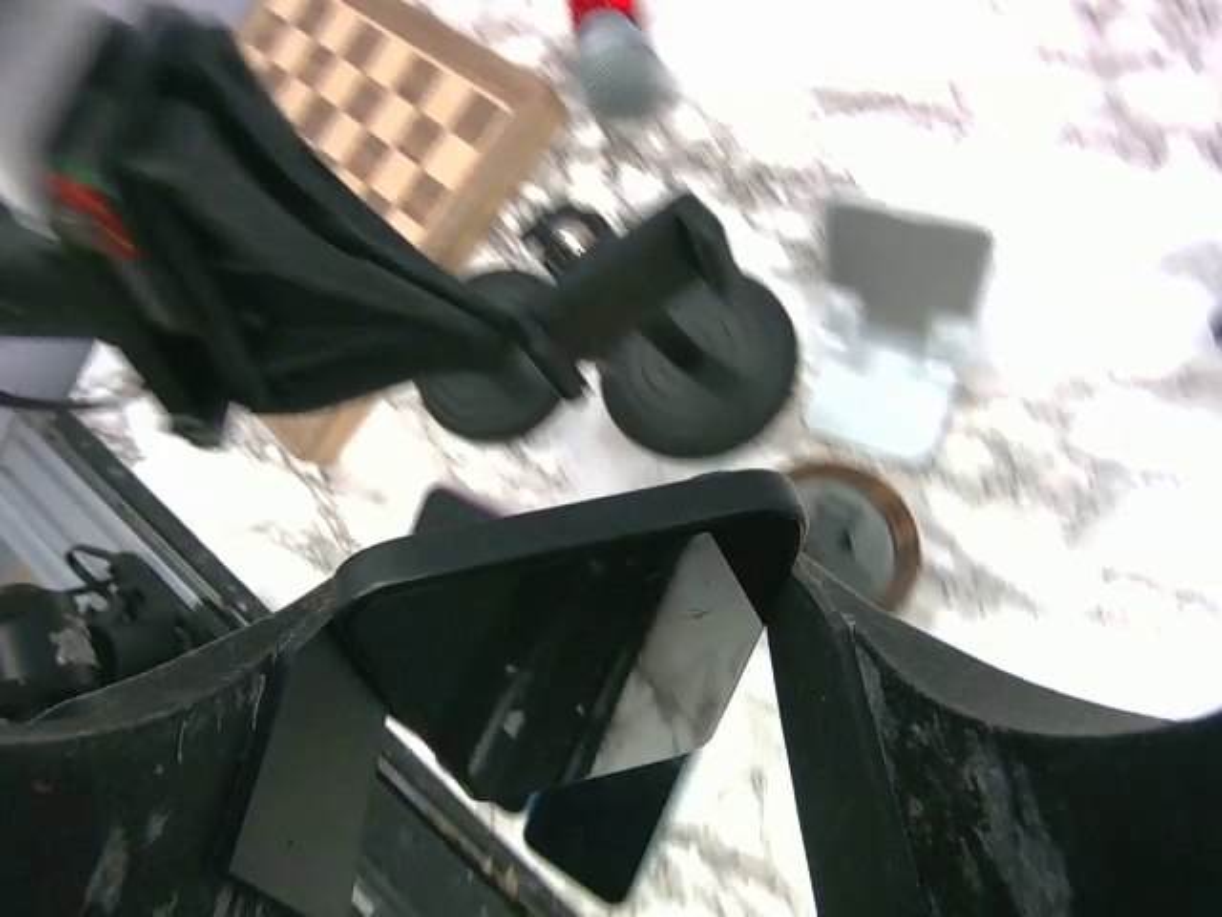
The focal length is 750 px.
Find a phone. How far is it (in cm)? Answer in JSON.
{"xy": [566, 644], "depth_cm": 12.2}
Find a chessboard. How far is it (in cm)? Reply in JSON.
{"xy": [430, 125], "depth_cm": 48.8}
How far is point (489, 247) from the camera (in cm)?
48.9
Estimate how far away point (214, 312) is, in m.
0.190
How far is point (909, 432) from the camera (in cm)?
37.2
